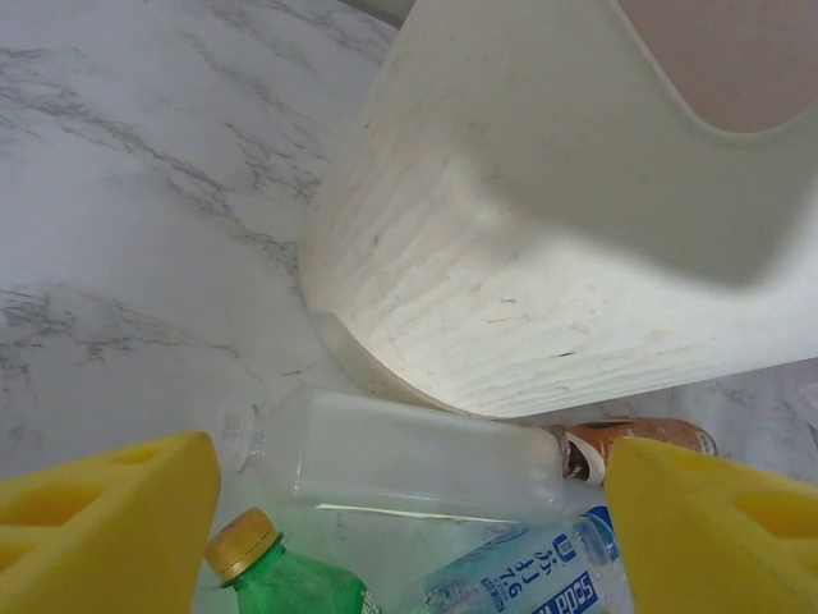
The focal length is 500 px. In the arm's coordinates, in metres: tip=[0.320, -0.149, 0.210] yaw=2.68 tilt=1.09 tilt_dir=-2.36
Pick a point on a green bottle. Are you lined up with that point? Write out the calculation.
Green bottle: at (274, 581)
Where the gripper would land if lowered vertically: (203, 521)
Gap right in the image ≈ 0.027 m
Gap up in the image ≈ -0.026 m
Image right, in the arm's axes = (cos(yaw), sin(yaw)) = (cos(2.68), sin(2.68)) = (-0.895, 0.445)
Image up, in the arm's axes = (-sin(yaw), cos(yaw)) = (-0.445, -0.895)
Move = gap right × image right + gap up × image up = 0.027 × (-0.895, 0.445) + (-0.026) × (-0.445, -0.895) = (-0.013, 0.035) m
Goal = tip + move = (0.320, -0.149) + (-0.013, 0.035) = (0.307, -0.114) m
Length of the move = √((-0.013)² + 0.035²) = 0.037 m
Lined up (within 0.02 m)? 0.037 ≥ 0.02, so no
